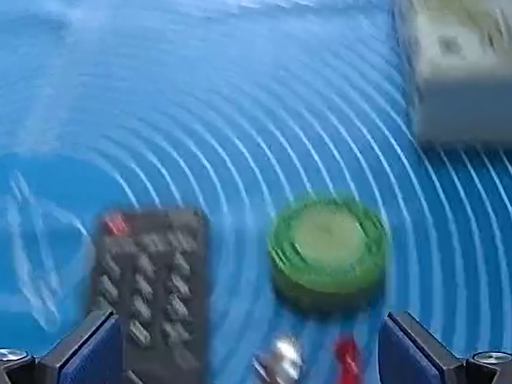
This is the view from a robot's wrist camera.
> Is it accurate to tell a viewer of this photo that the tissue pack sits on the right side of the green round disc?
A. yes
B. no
A
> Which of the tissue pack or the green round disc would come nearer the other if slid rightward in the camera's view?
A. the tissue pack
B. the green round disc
B
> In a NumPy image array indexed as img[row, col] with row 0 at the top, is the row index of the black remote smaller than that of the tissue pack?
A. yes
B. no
B
